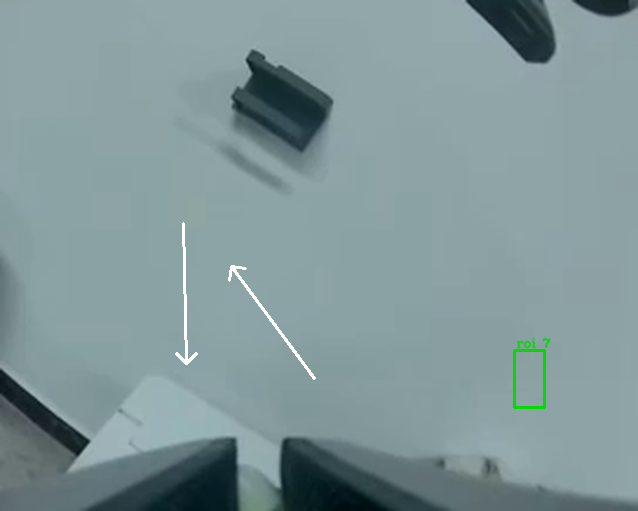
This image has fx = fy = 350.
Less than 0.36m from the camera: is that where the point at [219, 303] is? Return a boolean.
false
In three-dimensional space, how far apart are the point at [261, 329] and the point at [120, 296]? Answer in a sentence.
Taking depth into account, the point at [261, 329] and the point at [120, 296] are 0.331m apart.
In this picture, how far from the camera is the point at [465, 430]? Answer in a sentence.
The point at [465, 430] lies at roughly 0.789m from the camera.
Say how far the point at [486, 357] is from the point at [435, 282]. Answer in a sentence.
In the real scene, the point at [486, 357] and the point at [435, 282] are separated by 0.221m, point to point.
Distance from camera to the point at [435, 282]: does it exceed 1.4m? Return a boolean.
false
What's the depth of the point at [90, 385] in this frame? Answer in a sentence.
From where the picture was taken, the point at [90, 385] is about 0.745m away.
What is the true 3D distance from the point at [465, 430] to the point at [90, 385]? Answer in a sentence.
Taking depth into account, the point at [465, 430] and the point at [90, 385] are 0.940m apart.
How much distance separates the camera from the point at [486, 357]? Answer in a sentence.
The range from the camera to the point at [486, 357] is 0.760m.
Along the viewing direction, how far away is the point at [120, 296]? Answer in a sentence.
The range from the camera to the point at [120, 296] is 0.710m.
